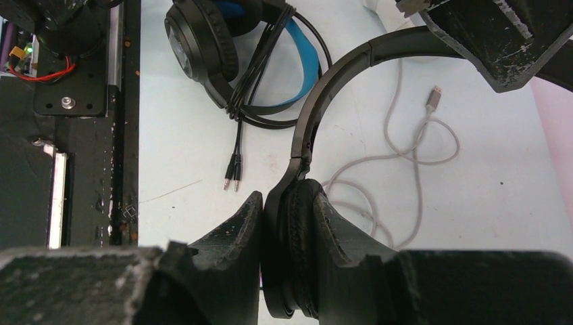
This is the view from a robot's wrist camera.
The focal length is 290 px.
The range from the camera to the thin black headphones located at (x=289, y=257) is 12 cm.
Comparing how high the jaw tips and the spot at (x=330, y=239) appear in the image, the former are higher.
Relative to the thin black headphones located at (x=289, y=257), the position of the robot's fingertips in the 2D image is higher.
